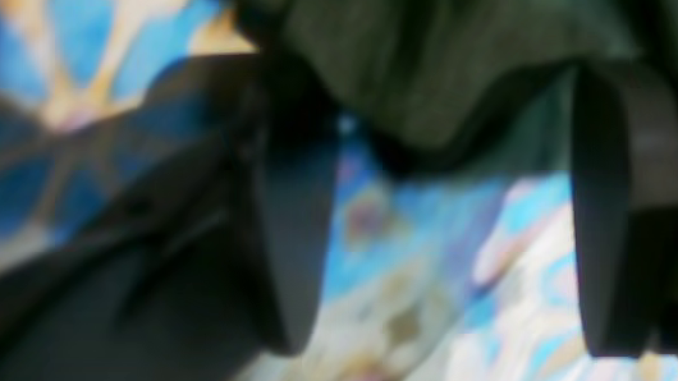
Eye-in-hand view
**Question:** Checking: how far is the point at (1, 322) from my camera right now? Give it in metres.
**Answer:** It's about 0.068 meters away.

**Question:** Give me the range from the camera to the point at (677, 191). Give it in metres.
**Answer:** 0.078 meters from the camera.

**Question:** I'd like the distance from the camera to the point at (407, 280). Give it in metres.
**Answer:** Maybe 0.128 meters.

